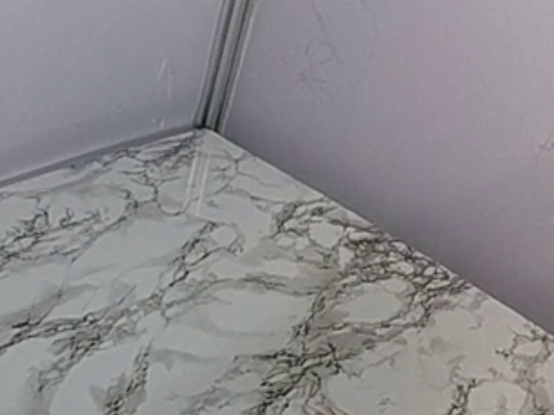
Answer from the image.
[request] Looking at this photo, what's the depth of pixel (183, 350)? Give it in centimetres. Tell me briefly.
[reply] Estimated at 48.0 cm.
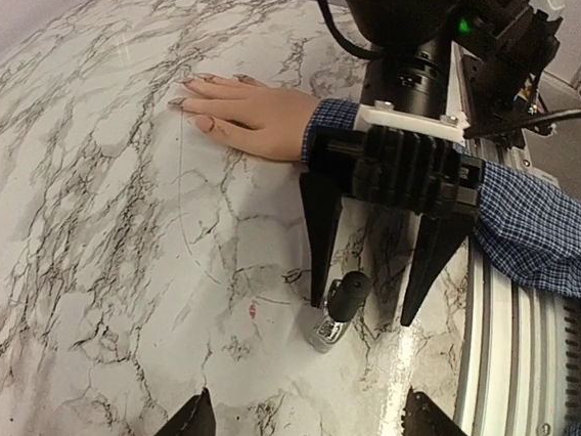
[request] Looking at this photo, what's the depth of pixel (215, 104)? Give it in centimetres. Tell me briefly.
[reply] Estimated at 29.6 cm.
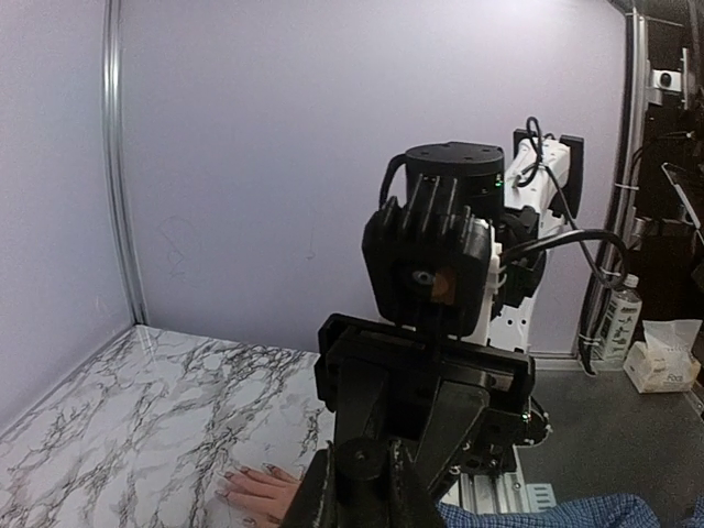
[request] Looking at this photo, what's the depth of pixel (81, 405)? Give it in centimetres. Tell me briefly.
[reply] Estimated at 49.2 cm.
